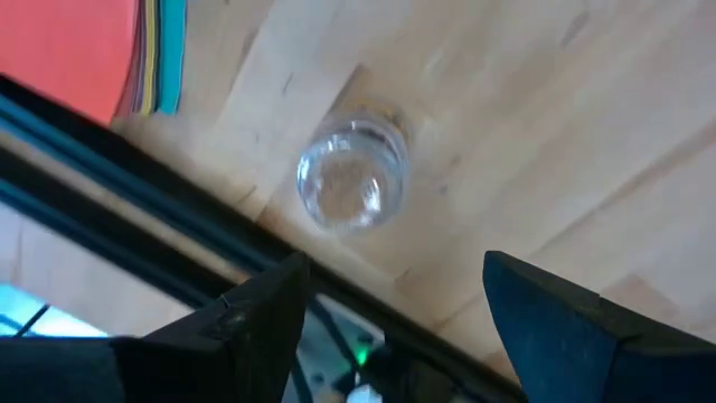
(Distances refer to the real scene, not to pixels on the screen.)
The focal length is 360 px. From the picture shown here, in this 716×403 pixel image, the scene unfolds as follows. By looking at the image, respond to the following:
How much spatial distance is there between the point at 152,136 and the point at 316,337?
152 millimetres

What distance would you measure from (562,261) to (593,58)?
0.109m

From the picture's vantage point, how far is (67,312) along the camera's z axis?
291 mm

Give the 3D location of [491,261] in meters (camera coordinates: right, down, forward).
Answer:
(0.037, 0.016, 0.102)

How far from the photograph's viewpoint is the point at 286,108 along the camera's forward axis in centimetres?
18.0

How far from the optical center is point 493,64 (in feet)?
0.511

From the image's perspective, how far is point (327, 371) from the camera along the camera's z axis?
0.774 feet

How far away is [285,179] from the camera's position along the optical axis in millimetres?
202

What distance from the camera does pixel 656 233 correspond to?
0.610 ft

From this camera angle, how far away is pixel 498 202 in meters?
0.190

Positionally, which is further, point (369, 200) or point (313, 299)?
point (313, 299)

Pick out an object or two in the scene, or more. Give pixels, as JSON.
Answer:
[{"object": "small clear-topped spice jar", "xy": [352, 185]}]

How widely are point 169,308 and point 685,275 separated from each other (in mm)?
324

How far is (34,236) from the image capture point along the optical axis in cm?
23.8

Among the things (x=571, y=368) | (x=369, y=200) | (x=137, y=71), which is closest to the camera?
(x=571, y=368)

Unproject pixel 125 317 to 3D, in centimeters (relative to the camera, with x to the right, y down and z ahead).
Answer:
(-18.1, 8.7, 27.6)

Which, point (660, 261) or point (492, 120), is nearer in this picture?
point (492, 120)

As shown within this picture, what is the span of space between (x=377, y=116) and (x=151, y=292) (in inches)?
7.94
